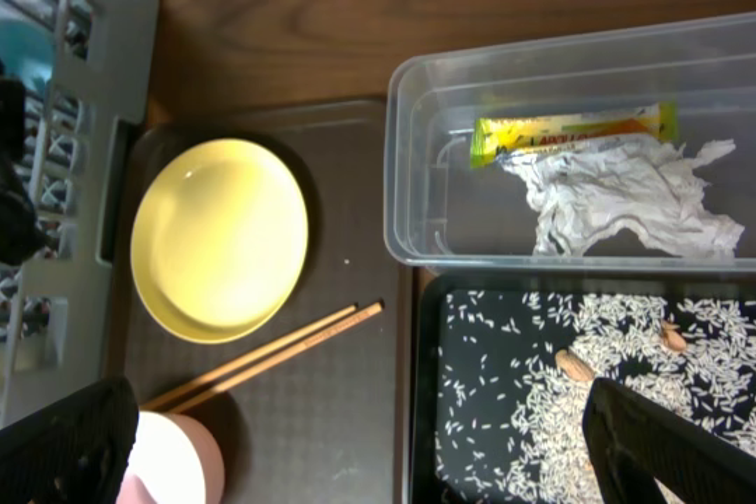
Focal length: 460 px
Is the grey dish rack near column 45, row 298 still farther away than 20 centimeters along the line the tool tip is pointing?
yes
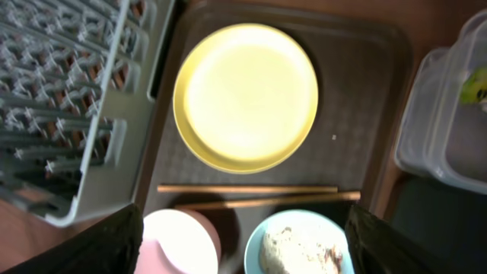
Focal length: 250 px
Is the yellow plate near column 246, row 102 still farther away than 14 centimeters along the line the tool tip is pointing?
yes
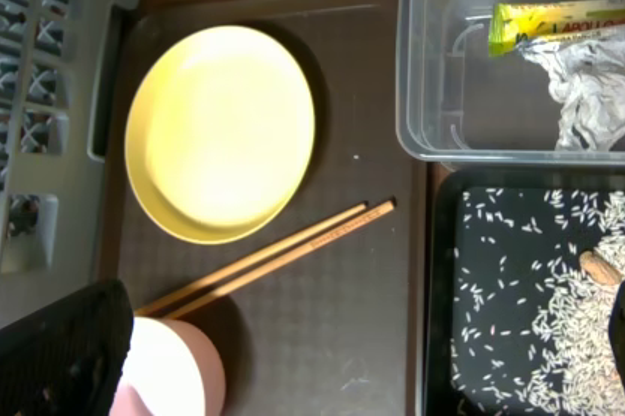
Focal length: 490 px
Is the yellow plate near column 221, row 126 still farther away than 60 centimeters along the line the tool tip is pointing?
no
